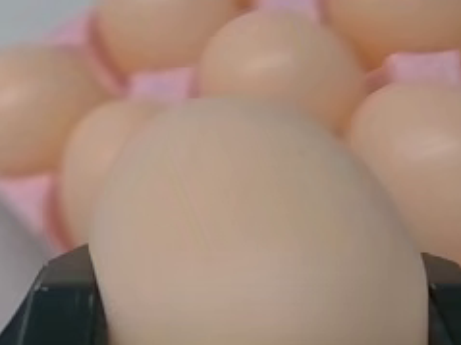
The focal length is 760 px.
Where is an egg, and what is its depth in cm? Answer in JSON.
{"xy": [257, 265], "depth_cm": 7.3}
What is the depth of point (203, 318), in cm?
7.2
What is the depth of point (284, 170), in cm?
8.0
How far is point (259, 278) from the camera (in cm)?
7.2
